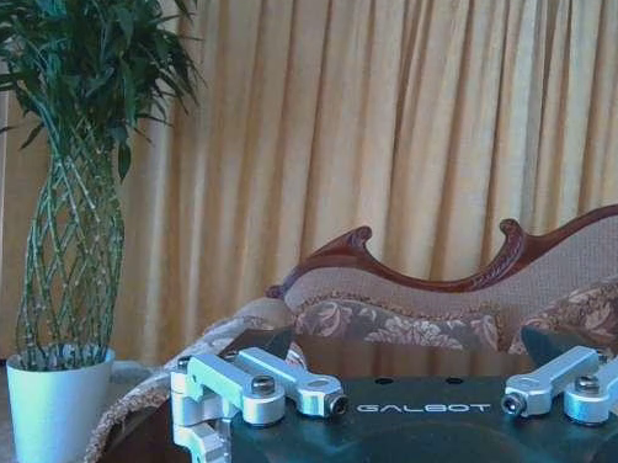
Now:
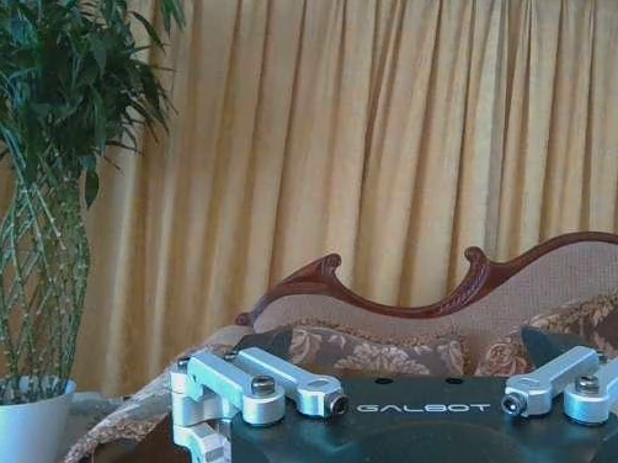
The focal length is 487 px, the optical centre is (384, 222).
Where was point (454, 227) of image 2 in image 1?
[489, 198]
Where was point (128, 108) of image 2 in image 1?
[158, 81]
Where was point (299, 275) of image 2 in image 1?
[330, 247]
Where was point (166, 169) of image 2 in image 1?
[197, 142]
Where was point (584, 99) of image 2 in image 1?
out of view
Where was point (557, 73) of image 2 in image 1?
[600, 35]
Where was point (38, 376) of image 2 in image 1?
[79, 344]
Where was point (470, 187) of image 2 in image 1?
[506, 158]
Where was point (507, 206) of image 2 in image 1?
[545, 177]
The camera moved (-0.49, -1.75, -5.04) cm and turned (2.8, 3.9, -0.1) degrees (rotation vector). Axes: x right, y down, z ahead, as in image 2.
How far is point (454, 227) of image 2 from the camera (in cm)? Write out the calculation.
Match in image 1: (489, 198)
Lens distortion: small
Corrected for the turn = (489, 198) rotated by (-2.8, -3.9, 0.1) degrees = (455, 222)
Shift in y = 222 − 227 = -5 px, too small to triangulate
Depth ≈ 245.4 cm
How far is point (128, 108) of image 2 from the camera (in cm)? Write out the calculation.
Match in image 1: (158, 81)
Lens distortion: small
Corrected for the turn = (158, 81) rotated by (-2.8, -3.9, 0.1) degrees = (120, 102)
Shift in x = 120 − 128 = -8 px, too small to triangulate
Depth ≈ 199.4 cm
